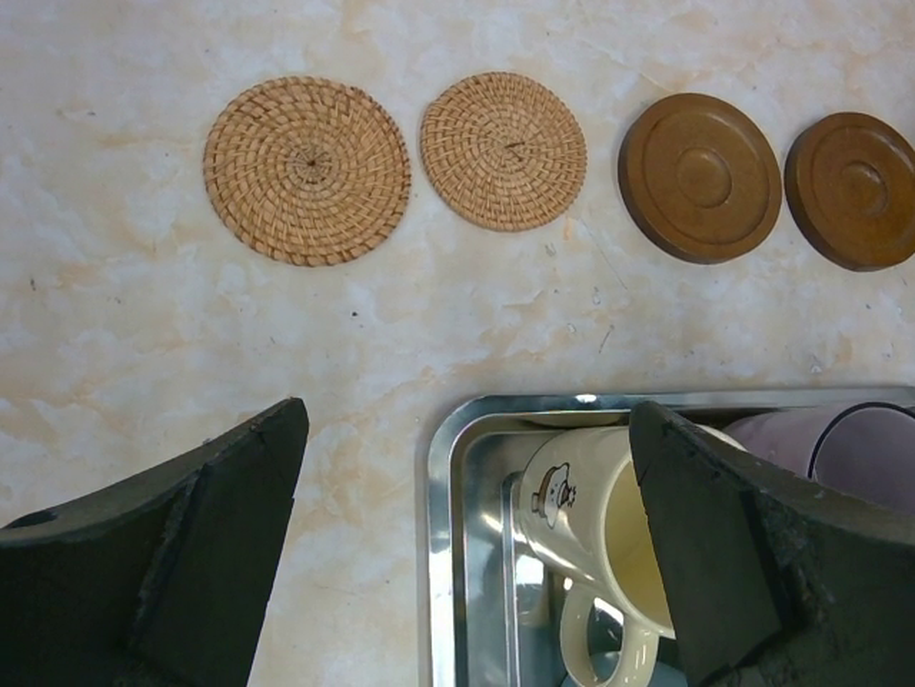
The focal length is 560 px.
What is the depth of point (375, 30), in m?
0.32
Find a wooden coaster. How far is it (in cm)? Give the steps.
Position in the image: (701, 179)
Edge pixels: (639, 118), (761, 240)
Apparent size = sqrt((761 - 639)^2 + (240 - 118)^2) = 173 px
Actual size: about 10.8 cm
Distance from the camera = focal length * actual size / apparent size = 560 * 10.8 / 173 = 35.0 cm
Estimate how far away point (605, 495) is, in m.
0.21
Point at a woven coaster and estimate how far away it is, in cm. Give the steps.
Position in the image: (306, 165)
Edge pixels: (205, 171), (409, 171)
Apparent size = 409 - 205 = 204 px
Actual size: about 10.6 cm
Distance from the camera = focal length * actual size / apparent size = 560 * 10.6 / 204 = 29.1 cm
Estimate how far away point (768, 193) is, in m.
0.35
